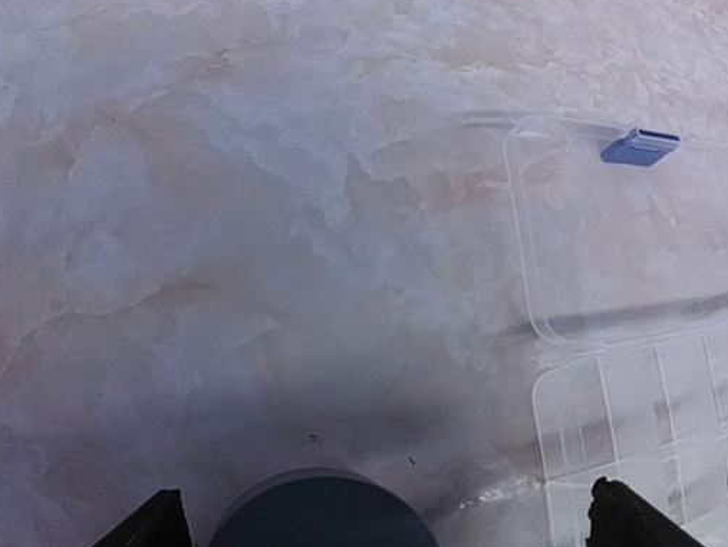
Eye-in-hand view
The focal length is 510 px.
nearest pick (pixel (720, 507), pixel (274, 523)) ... pixel (274, 523)
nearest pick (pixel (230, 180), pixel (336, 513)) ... pixel (336, 513)
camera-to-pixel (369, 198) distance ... 0.141 meters
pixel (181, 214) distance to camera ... 0.128 meters
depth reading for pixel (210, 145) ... 0.137 meters
